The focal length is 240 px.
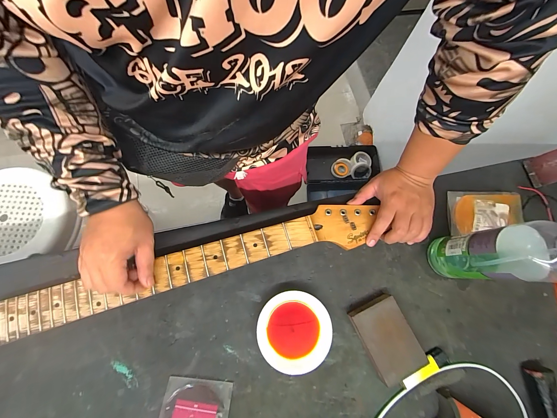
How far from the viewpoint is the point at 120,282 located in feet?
0.97

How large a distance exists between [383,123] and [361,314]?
1.00 m

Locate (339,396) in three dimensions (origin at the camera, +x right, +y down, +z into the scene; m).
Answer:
(0.086, 0.266, 0.342)

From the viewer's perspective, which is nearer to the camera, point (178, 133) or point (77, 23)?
point (77, 23)

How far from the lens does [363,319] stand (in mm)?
346

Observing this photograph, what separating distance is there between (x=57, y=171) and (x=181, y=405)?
331 mm

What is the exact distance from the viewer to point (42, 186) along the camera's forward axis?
0.70 metres

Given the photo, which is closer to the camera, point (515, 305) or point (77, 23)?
point (77, 23)

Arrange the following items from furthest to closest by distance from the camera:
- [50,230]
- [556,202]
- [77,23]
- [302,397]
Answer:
[50,230] > [556,202] > [302,397] > [77,23]

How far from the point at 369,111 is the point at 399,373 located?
115.8 centimetres

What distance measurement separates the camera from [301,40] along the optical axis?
0.569 ft

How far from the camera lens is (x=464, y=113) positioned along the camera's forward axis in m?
0.27

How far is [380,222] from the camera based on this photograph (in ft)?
1.18

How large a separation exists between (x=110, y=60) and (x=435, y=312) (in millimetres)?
520

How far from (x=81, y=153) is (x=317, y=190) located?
1.01 m

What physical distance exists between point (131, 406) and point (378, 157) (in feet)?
3.94

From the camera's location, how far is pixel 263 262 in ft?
1.28

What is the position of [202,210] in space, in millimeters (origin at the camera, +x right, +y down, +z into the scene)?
(-355, 9, 1136)

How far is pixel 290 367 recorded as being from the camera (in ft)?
1.08

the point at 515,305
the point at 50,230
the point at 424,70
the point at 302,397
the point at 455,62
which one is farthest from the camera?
the point at 424,70

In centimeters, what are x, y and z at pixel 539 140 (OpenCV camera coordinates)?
(57.5, -15.2, 53.3)

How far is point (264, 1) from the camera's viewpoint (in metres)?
0.15

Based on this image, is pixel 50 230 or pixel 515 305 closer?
pixel 515 305
